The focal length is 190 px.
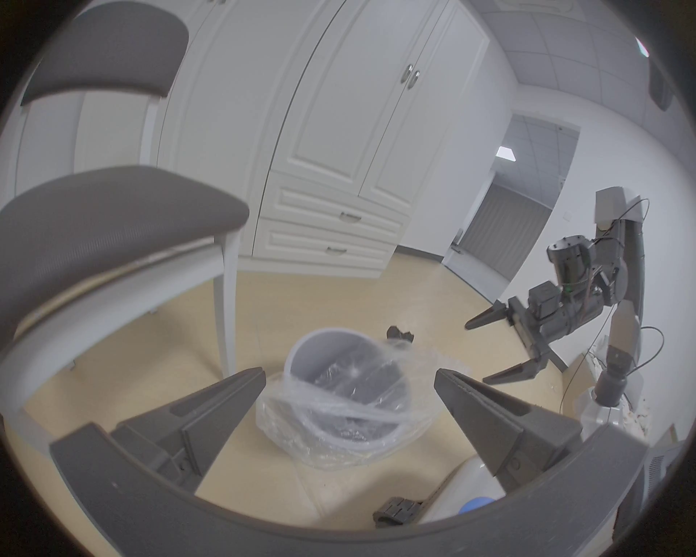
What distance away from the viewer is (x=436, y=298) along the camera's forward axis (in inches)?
53.64

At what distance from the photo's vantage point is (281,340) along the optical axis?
0.58m

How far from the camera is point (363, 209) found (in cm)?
86.1

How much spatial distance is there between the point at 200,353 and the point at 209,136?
666 mm

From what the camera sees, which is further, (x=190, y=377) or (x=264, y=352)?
(x=264, y=352)

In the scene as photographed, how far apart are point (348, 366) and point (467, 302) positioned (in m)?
1.63

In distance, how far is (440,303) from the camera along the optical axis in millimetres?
1310

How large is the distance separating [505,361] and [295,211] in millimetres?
1515

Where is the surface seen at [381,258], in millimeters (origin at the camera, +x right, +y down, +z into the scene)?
(211, -129, 1130)

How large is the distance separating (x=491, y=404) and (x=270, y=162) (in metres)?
0.77

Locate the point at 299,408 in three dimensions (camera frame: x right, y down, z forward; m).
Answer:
(-0.064, 0.174, 0.218)

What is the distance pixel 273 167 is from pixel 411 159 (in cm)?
65.0

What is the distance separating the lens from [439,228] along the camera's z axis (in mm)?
2068

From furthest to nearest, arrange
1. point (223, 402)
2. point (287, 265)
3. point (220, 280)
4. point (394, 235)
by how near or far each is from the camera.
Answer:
point (394, 235)
point (287, 265)
point (220, 280)
point (223, 402)

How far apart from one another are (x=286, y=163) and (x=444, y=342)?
3.613 feet

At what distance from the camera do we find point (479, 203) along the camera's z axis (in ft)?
15.05

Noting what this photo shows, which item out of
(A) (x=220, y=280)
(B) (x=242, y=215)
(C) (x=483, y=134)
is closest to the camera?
(B) (x=242, y=215)

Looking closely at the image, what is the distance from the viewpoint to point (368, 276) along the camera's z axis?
1.19 m

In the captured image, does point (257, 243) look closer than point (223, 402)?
No

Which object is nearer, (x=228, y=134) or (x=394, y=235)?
(x=228, y=134)

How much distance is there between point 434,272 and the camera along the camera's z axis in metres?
1.91

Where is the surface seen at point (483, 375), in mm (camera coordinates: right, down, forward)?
(703, 496, 770)

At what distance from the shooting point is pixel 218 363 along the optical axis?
42.2cm
